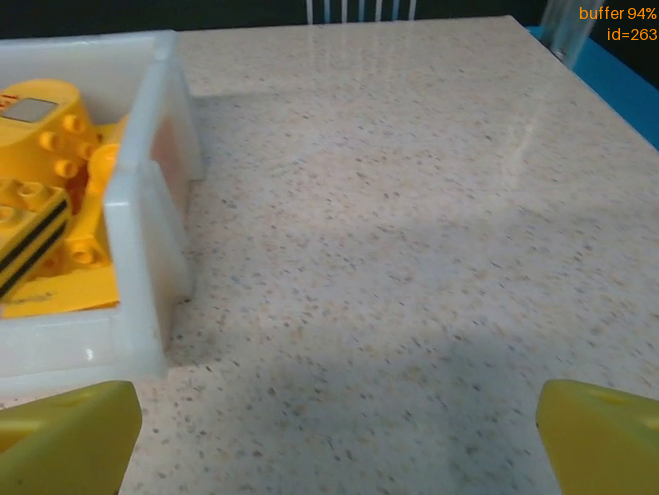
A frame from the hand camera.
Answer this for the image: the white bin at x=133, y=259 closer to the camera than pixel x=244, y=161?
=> Yes
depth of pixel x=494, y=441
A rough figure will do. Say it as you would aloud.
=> One hundred fifty-six millimetres
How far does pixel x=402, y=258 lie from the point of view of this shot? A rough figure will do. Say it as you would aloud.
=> Two hundred seventeen millimetres
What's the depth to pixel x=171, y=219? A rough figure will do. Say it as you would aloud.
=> One hundred sixty-four millimetres
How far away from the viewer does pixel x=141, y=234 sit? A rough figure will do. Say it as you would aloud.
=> One hundred thirty-eight millimetres
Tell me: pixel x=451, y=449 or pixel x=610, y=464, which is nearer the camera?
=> Pixel x=610, y=464
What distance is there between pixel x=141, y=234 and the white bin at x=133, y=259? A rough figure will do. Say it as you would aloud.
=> Nine millimetres
